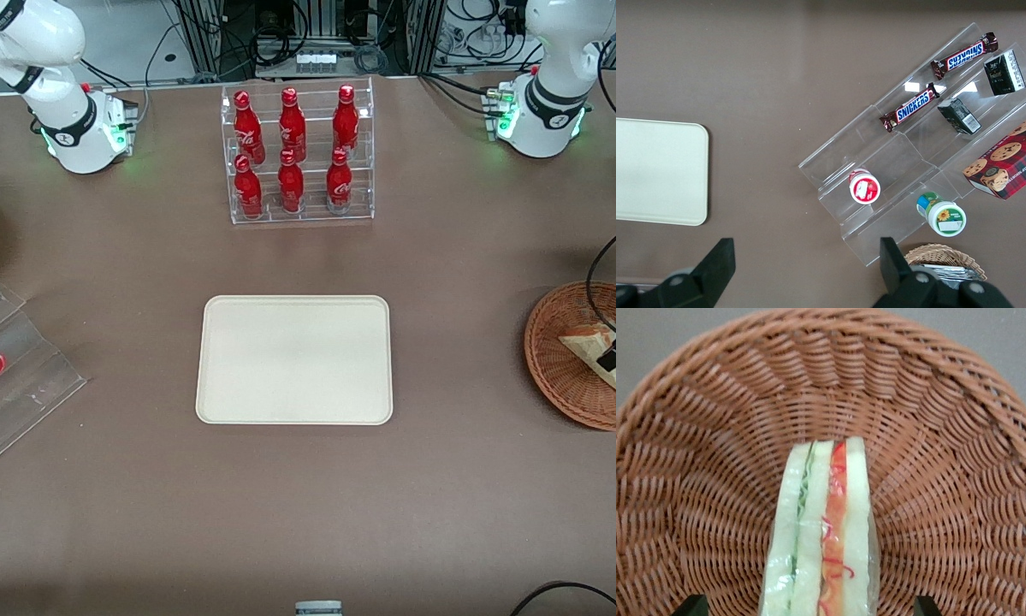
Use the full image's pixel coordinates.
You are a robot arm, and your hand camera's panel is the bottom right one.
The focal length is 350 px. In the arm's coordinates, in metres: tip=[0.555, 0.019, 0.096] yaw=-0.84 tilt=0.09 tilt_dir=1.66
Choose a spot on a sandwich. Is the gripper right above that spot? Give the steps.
Sandwich: pixel (819, 574)
Where the gripper would land: (813, 600)
Offset right in the picture: about 0.003 m
Offset up in the picture: about 0.012 m
Picture right, in the arm's axes = (cos(yaw), sin(yaw)) = (cos(-0.84), sin(-0.84)) = (0.667, -0.745)
Picture up, in the arm's axes = (-sin(yaw), cos(yaw)) = (0.745, 0.667)
Move = offset right * picture right + offset up * picture up = 0.003 * (0.667, -0.745) + 0.012 * (0.745, 0.667) = (0.011, 0.006) m
New position = tip + move = (0.555, 0.019) + (0.011, 0.006) = (0.566, 0.025) m
Distance to move = sqrt(0.011^2 + 0.006^2) = 0.013 m
Lined up (within 0.02 m)? 0.013 < 0.02, so yes
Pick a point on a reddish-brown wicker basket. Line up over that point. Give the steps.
Reddish-brown wicker basket: pixel (973, 448)
Where the gripper would land: (813, 600)
Offset right in the picture: about 0.091 m
Offset up in the picture: about 0.070 m
Picture right, in the arm's axes = (cos(yaw), sin(yaw)) = (cos(-0.84), sin(-0.84)) = (0.667, -0.745)
Picture up, in the arm's axes = (-sin(yaw), cos(yaw)) = (0.745, 0.667)
Move = offset right * picture right + offset up * picture up = 0.091 * (0.667, -0.745) + 0.070 * (0.745, 0.667) = (0.113, -0.021) m
New position = tip + move = (0.555, 0.019) + (0.113, -0.021) = (0.668, -0.002) m
Distance to move = sqrt(0.113^2 + (-0.021)^2) = 0.115 m
Lined up already (within 0.02 m)? 0.115 >= 0.02, so no
